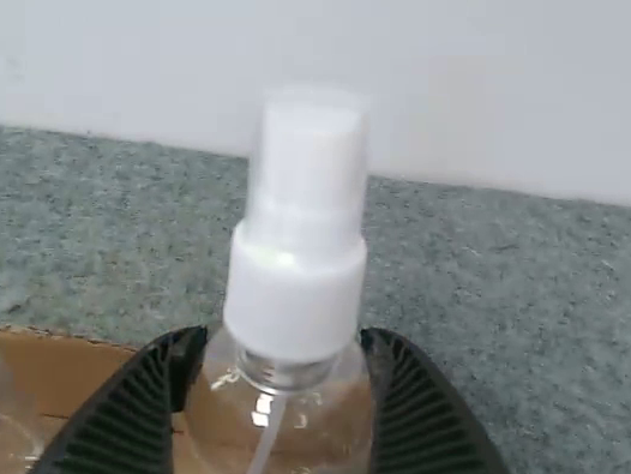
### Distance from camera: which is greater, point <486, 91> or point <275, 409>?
It would be point <486, 91>.

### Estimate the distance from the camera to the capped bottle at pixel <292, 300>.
4.2 in.

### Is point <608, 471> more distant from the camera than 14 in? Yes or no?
No.

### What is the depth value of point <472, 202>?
The camera is 11.9 in from point <472, 202>.

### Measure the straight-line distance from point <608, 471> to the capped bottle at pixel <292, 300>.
It comes to 6.7 in.

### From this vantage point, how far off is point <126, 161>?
Approximately 12.5 in.

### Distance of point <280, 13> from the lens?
Depth: 10.5 in.

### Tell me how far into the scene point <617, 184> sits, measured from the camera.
It's about 13.0 in away.

